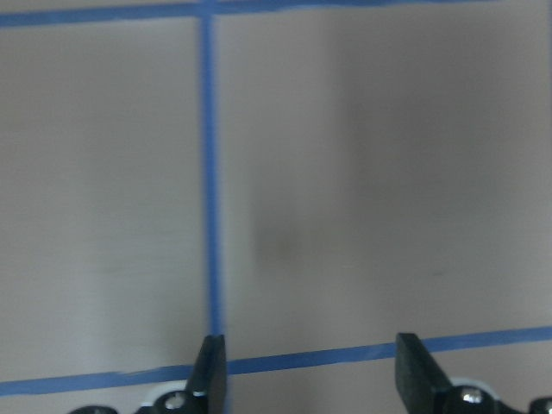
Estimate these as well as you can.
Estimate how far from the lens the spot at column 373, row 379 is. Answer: 25.8 cm
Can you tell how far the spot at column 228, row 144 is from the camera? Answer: 25.2 cm
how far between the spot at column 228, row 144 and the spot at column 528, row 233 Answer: 21.0 cm
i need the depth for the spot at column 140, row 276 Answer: 24.5 cm
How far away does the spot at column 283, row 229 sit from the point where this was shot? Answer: 25.5 cm
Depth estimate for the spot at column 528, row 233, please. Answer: 27.1 cm
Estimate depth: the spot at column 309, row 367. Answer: 25.5 cm
